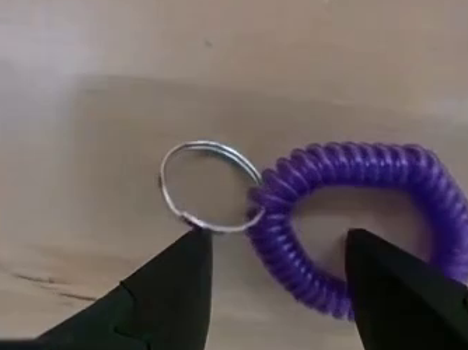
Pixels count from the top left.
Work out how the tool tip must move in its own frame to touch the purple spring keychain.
right: 2.4 centimetres / up: 2.2 centimetres / back: 0.2 centimetres
